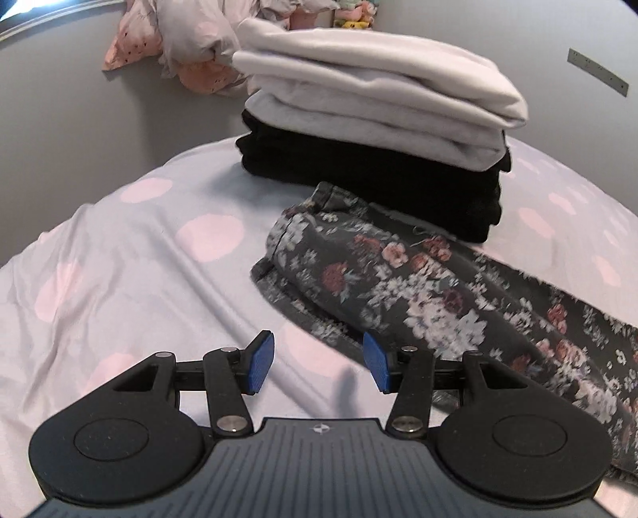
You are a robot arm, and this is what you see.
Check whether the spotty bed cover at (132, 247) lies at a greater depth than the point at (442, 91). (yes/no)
yes
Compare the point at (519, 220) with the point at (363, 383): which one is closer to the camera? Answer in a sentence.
Checking the point at (519, 220) against the point at (363, 383), the one with less depth is the point at (363, 383).
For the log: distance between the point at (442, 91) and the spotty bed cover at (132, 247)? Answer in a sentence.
The estimated distance from the spotty bed cover at (132, 247) to the point at (442, 91) is 11.5 in.
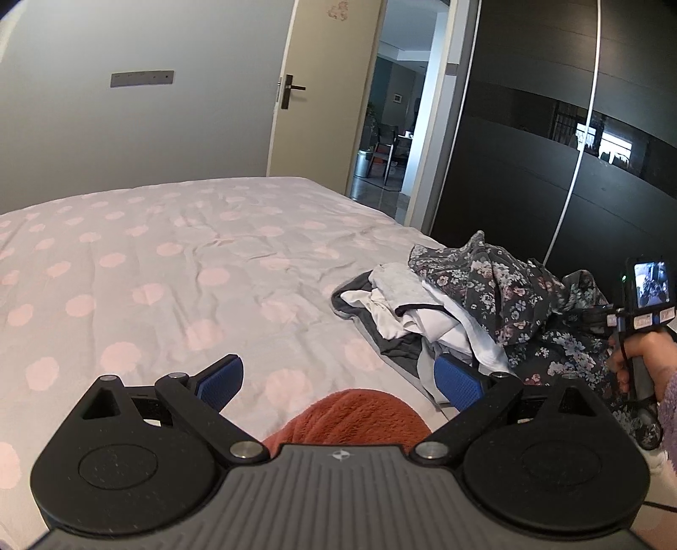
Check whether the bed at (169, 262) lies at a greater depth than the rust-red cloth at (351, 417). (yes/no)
yes
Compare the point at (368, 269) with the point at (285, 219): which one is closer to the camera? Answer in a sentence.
Checking the point at (368, 269) against the point at (285, 219), the one with less depth is the point at (368, 269).
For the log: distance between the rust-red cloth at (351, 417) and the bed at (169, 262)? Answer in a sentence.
The estimated distance from the bed at (169, 262) to the rust-red cloth at (351, 417) is 21.6 in.
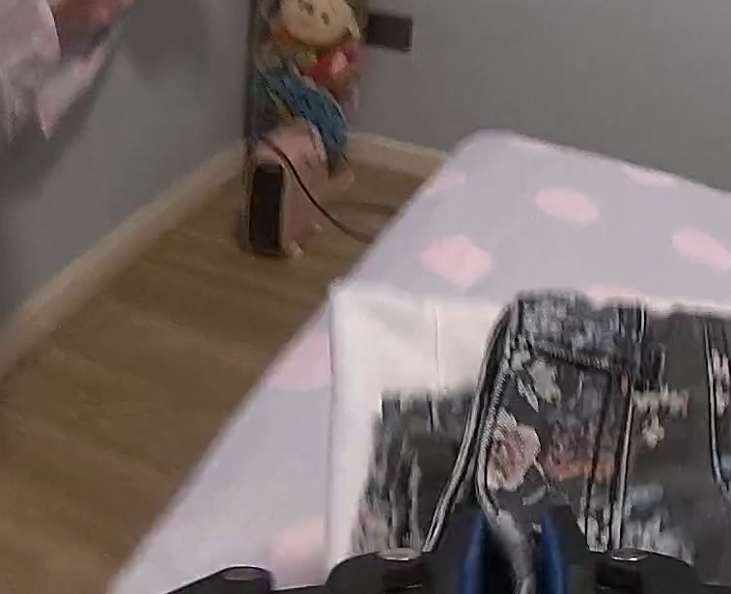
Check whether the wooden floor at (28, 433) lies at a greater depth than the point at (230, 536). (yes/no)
yes
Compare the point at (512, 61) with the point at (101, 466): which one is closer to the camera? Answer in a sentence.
Checking the point at (512, 61) against the point at (101, 466), the one with less depth is the point at (101, 466).
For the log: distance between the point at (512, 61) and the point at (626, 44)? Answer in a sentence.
The estimated distance from the point at (626, 44) to the point at (512, 61) is 10.6 in.
